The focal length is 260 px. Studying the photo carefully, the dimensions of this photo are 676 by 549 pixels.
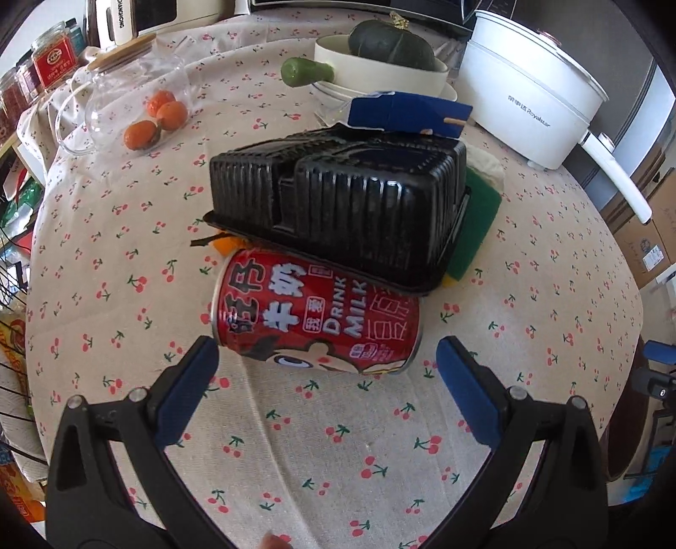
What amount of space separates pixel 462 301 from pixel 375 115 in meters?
0.130

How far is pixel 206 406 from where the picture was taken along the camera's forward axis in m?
0.118

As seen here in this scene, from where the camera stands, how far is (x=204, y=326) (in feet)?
0.458

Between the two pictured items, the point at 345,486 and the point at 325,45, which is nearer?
the point at 345,486

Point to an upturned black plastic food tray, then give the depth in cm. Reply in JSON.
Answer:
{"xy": [338, 202], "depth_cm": 7.7}

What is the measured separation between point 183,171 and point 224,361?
0.562 feet

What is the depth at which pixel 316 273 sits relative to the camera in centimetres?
9.9

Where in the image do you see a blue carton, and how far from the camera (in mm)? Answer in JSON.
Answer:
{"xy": [410, 112], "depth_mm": 103}

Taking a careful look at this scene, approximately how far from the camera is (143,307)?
139 millimetres

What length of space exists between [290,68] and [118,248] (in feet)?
0.679

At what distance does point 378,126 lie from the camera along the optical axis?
0.354 ft

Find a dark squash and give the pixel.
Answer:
(393, 46)

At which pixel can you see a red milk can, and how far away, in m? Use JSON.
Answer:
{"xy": [314, 317], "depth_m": 0.094}

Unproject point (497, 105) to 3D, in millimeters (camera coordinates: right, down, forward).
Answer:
(216, -203, 230)

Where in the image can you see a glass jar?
[123,97]

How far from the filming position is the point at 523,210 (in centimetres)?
20.8

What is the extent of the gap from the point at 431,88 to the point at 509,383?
0.261m

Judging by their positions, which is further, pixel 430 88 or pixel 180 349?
pixel 430 88

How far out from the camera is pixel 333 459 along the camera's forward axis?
0.365 feet

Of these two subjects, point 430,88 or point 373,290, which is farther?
point 430,88

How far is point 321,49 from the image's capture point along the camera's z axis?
7.40 inches

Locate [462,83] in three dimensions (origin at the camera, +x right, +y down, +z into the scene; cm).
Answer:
(19.5, -26.3, 26.9)
